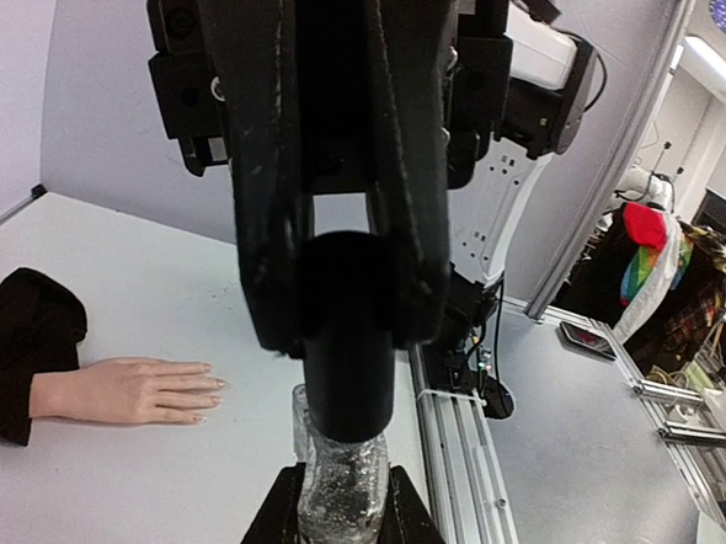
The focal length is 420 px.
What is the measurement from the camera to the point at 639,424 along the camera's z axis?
2.067ft

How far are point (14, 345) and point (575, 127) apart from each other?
26.00 inches

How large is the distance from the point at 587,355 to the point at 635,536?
0.424 meters

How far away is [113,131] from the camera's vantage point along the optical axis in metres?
0.626

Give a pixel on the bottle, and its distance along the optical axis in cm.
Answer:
[339,500], 7.0 cm

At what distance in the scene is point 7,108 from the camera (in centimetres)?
48.5

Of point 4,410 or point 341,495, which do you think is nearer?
point 341,495

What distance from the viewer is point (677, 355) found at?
4.356 ft

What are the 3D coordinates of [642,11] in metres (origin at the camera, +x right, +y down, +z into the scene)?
(0.508, -0.461, 0.535)

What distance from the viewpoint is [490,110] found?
12.3 cm

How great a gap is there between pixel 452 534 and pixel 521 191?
375 millimetres

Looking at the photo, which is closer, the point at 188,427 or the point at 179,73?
the point at 179,73

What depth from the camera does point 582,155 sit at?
679 mm

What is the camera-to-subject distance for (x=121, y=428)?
1.146 ft

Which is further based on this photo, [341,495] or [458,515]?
[458,515]

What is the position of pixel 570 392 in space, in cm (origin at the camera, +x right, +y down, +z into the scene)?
(36.2, 20.9, 65.1)

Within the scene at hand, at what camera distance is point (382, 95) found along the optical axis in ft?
0.179

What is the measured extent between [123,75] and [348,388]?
29.31 inches
